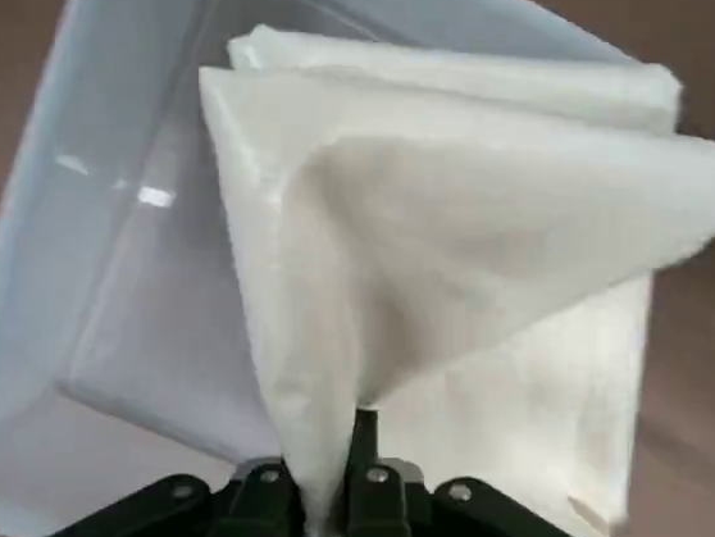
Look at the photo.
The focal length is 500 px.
Is the camera more than 30 cm away from the tablecloth located at [465, 215]? Answer: No.
Give the depth of the box located at [132, 230] relative to the camera. In centimetres, please. No need to be exact. Number only. Answer: 31
Looking from the camera, how much further away is the spot at pixel [401, 274] than the spot at pixel [269, 108], in centimetres? No need to be exact. Number only. Answer: 3
Check whether the distance from the camera to the spot at pixel [135, 381] exceeds 50 cm. Answer: No.
Estimate the camera's range to the spot at pixel [583, 444]. In centimetres, please. No need to be exact. Number only. Answer: 21
